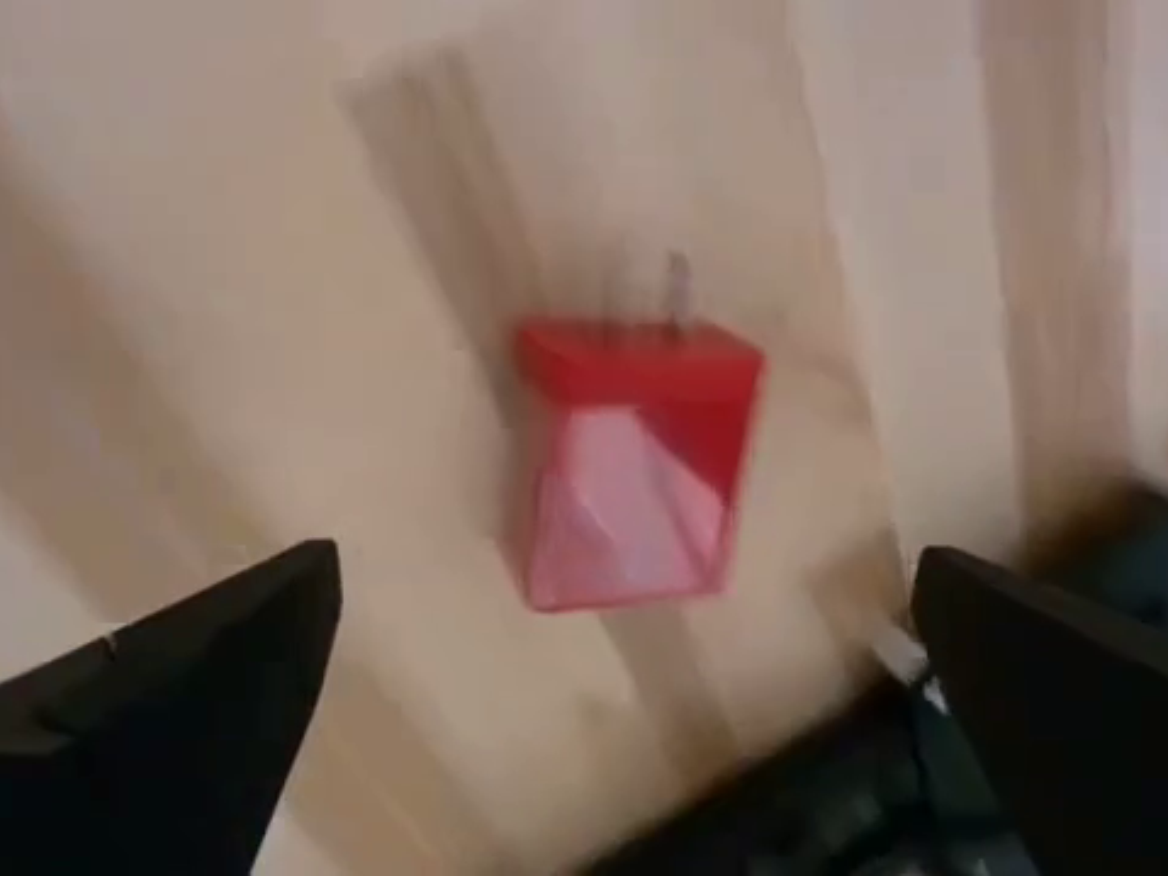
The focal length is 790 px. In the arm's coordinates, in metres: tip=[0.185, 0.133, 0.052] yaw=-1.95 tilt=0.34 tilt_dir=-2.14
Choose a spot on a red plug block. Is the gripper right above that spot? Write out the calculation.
Red plug block: pixel (629, 475)
Where the gripper would land: (499, 402)
Gap right in the picture ≈ 0.019 m
Gap up in the picture ≈ -0.009 m
Picture right, in the arm's axes = (cos(yaw), sin(yaw)) = (cos(-1.95), sin(-1.95)) = (-0.370, -0.929)
Picture up, in the arm's axes = (-sin(yaw), cos(yaw)) = (0.929, -0.370)
Move = gap right * picture right + gap up * picture up = 0.019 * (-0.370, -0.929) + (-0.009) * (0.929, -0.370) = (-0.015, -0.014) m
New position = tip + move = (0.185, 0.133) + (-0.015, -0.014) = (0.170, 0.119) m
Distance to move = sqrt((-0.015)^2 + (-0.014)^2) = 0.021 m
Lined up (within 0.02 m)? 0.021 >= 0.02, so no
